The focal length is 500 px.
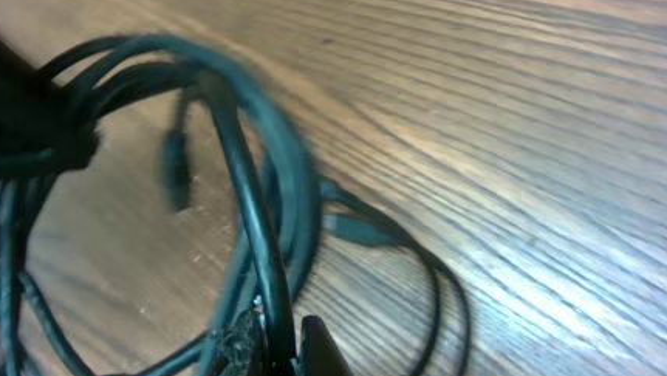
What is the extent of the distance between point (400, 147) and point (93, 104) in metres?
0.153

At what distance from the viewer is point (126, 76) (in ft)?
0.506

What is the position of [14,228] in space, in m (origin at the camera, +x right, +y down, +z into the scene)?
(-0.111, 0.014, 0.166)

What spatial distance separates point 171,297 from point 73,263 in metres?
0.077

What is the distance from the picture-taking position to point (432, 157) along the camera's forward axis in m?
0.255

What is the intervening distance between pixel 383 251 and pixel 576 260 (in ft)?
0.271

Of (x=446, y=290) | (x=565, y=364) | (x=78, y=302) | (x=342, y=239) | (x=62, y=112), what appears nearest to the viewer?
(x=62, y=112)

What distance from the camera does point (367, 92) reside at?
0.910ft

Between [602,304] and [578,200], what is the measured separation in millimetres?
44

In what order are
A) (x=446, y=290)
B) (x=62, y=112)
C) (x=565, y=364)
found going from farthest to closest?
1. (x=446, y=290)
2. (x=565, y=364)
3. (x=62, y=112)

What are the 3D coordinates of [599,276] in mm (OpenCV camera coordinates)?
(109, 36, 218)

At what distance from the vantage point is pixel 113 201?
306mm

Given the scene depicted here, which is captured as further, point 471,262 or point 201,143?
point 201,143

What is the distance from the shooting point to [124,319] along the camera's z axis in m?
0.278

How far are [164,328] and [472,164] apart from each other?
0.181 m

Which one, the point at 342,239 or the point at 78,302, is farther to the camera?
the point at 78,302

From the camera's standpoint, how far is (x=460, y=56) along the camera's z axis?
26.7cm

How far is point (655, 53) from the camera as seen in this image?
23.9 cm

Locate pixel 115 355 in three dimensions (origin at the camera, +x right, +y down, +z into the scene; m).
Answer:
(-0.120, 0.092, 0.273)

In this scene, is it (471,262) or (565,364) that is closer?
(565,364)

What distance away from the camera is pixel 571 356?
0.696ft

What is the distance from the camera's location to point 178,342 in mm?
264

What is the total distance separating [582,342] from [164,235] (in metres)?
0.214
